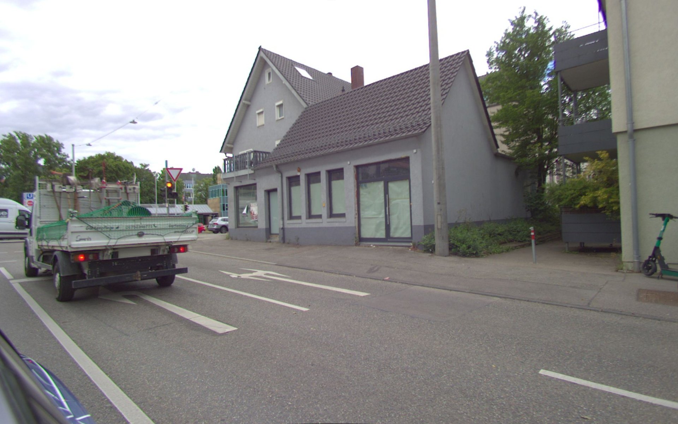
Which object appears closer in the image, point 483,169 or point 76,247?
point 76,247

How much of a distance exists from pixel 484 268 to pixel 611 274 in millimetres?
2532

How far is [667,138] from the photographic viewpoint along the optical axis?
7237 millimetres

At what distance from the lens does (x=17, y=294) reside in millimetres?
7248

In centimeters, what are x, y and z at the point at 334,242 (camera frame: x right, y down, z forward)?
(5, 122, 1368)

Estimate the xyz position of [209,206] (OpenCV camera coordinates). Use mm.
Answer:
(-25149, -917, 71649)

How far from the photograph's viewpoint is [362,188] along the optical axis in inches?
514

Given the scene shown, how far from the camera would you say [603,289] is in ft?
21.0

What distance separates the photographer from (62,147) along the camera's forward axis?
75713 mm

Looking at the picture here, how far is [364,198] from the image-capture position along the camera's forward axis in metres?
13.0

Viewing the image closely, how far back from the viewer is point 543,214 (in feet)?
55.2

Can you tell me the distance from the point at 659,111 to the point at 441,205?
4.98 m

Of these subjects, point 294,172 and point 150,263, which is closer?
point 150,263

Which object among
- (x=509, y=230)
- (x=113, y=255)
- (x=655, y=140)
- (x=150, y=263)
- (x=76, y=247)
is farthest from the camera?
(x=509, y=230)

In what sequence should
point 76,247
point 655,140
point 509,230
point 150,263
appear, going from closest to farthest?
point 76,247
point 150,263
point 655,140
point 509,230

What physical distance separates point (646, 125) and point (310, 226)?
10.7 m

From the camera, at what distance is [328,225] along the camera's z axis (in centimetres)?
1390

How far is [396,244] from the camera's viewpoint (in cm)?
1198

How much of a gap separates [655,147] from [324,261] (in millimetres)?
8335

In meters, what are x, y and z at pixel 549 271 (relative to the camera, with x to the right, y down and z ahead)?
(4.98, 1.37, 8.12)

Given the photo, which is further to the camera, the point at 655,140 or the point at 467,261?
the point at 467,261

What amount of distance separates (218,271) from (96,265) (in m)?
4.36

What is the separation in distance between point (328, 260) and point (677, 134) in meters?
8.62
